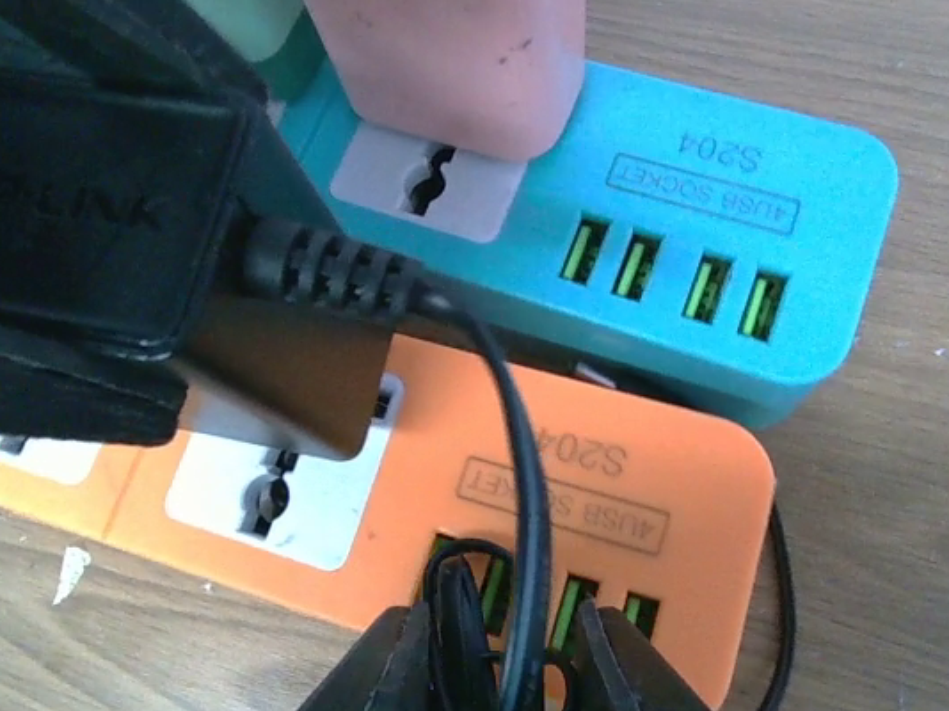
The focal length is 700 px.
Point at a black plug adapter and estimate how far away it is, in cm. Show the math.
Pixel: (95, 210)
Edge pixels: (127, 362), (186, 94)
Size in the image = √((186 - 127)² + (362 - 94)²) = 274 px
Real size ≈ 2.4 cm
Distance from the camera = focal length · real size / size in the image = 700 · 2.4 / 274 = 6.1 cm
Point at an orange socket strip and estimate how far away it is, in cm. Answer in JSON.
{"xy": [663, 489], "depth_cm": 10.8}
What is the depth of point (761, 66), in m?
0.158
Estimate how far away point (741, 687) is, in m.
0.128
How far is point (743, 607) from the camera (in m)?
0.103
